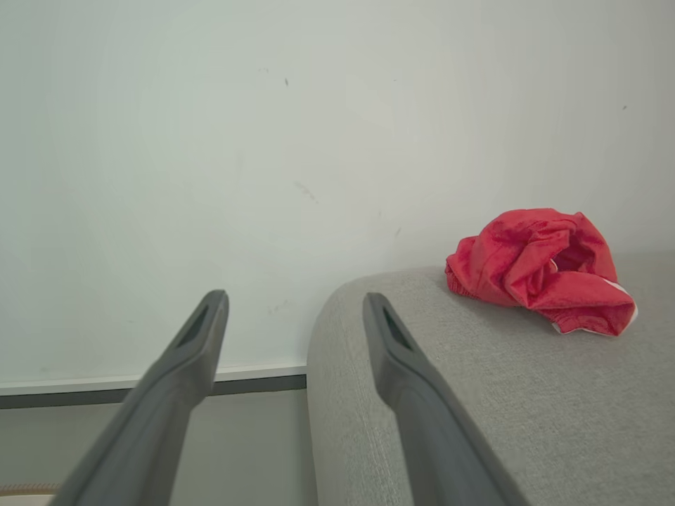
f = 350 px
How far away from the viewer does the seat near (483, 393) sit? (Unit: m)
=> approx. 0.274 m
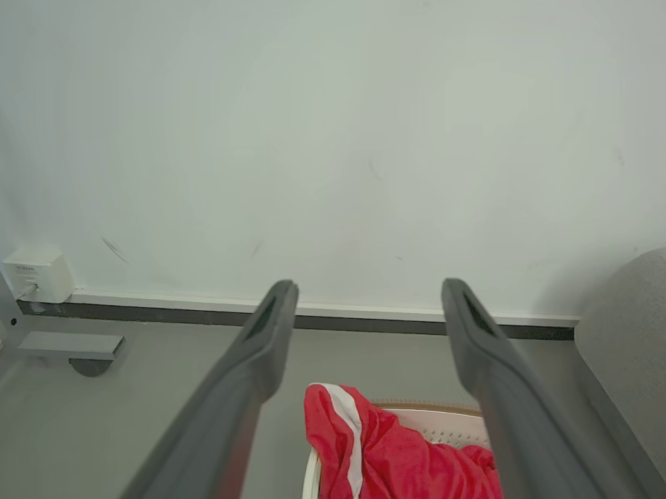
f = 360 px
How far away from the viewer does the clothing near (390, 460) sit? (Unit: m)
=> approx. 0.409 m
